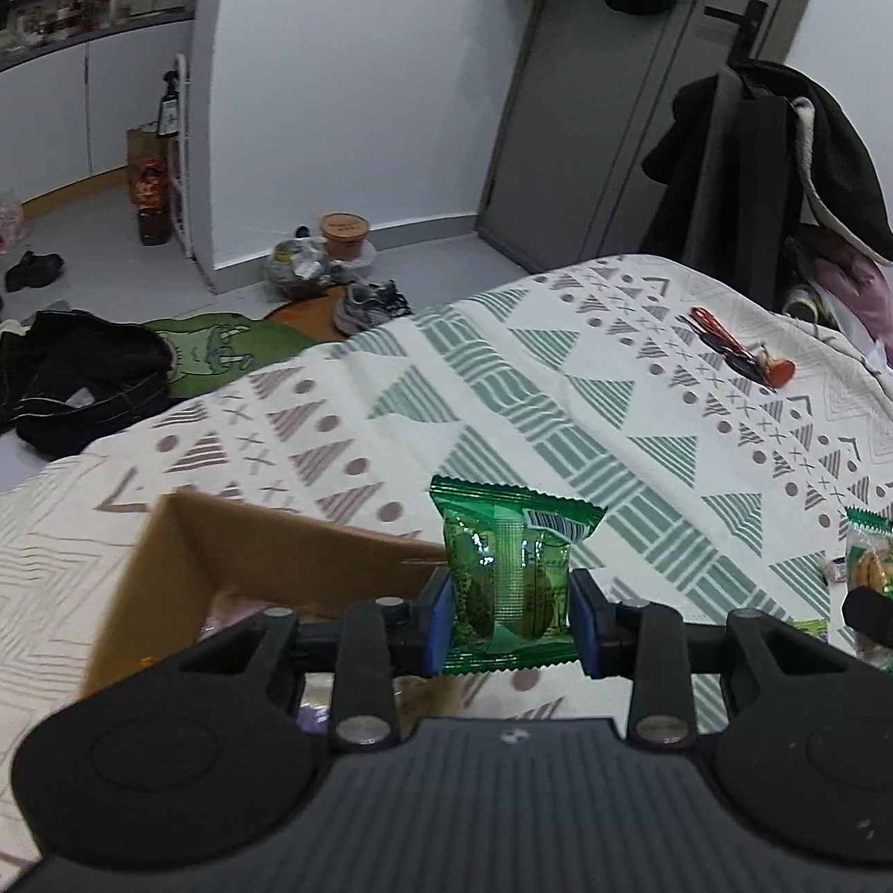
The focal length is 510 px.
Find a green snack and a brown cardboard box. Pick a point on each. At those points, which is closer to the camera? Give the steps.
Green snack: pixel (509, 538), depth: about 13.8 cm
Brown cardboard box: pixel (203, 547), depth: about 23.3 cm
Comparison: 13.8 < 23.3
Closer: green snack
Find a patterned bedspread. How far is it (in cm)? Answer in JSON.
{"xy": [570, 382], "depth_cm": 46.9}
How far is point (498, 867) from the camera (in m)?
0.038
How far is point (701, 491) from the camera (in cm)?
41.3
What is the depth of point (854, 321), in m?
0.687
